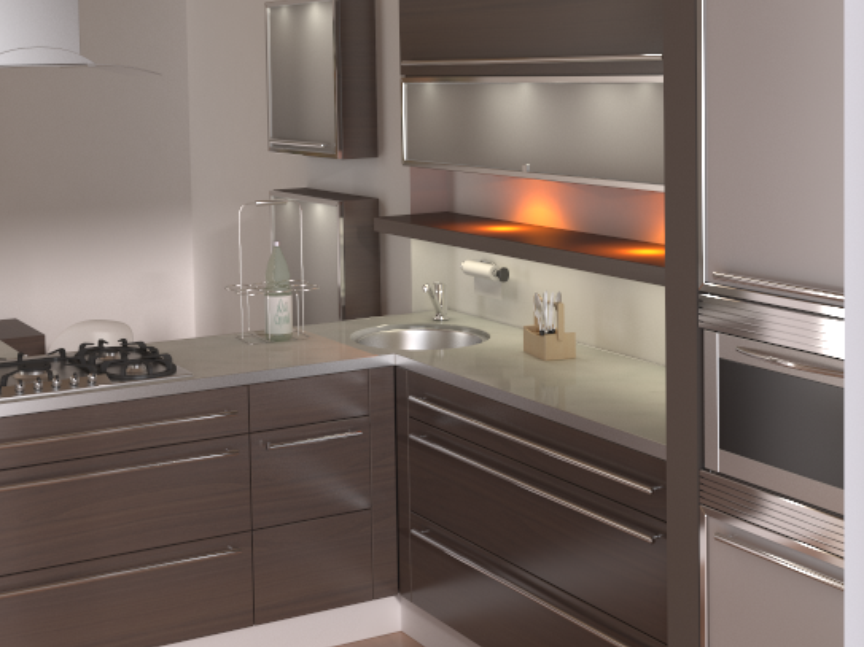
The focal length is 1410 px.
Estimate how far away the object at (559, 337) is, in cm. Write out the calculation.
Edges: (557, 293), (557, 360)
Actual size ≈ 20.2 cm
Size in the image = 360 − 293 = 67 px
Distance = focal length × actual size / size in the image = 1410 × 20.2 / 67 = 425.1 cm
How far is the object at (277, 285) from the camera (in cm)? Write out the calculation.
Edges: (276, 241), (281, 340)
Actual size ≈ 32.0 cm
Size in the image = √((281 − 276)² + (340 − 241)²) = 99 px
Distance = focal length × actual size / size in the image = 1410 × 32.0 / 99 = 455.8 cm
